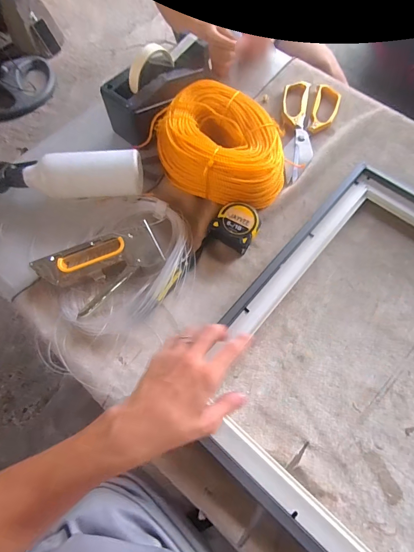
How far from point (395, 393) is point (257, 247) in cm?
27.1

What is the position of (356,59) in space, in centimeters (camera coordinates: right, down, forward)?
(84.1, -122.0, 178.4)

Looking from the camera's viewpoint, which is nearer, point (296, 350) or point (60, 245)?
point (296, 350)

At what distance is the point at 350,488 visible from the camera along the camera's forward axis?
0.368m

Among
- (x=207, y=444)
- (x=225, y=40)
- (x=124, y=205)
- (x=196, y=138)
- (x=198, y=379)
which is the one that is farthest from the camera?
(x=225, y=40)

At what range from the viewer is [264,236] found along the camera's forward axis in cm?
50.9

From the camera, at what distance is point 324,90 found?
609 millimetres

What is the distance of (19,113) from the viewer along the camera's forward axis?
5.498 ft

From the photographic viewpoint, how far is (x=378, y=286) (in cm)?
46.6

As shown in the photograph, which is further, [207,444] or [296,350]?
[296,350]

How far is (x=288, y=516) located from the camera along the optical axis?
1.126 ft

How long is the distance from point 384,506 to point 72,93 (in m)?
2.116

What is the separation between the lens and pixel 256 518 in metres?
0.354

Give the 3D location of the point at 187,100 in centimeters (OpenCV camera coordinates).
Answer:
(-3.2, -28.3, 51.2)

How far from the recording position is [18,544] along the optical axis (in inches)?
9.76

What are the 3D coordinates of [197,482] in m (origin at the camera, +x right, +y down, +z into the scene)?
(-0.011, 0.240, 0.372)

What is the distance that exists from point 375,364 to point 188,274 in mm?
284

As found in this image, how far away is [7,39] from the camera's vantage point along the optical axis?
182.4 centimetres

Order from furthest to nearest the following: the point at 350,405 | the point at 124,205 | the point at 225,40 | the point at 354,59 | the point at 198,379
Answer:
the point at 354,59
the point at 225,40
the point at 124,205
the point at 350,405
the point at 198,379

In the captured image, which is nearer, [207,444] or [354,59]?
[207,444]

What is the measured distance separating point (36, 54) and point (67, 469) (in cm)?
227.6

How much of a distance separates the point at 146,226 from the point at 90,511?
36.2 centimetres

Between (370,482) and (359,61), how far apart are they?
83.28 inches
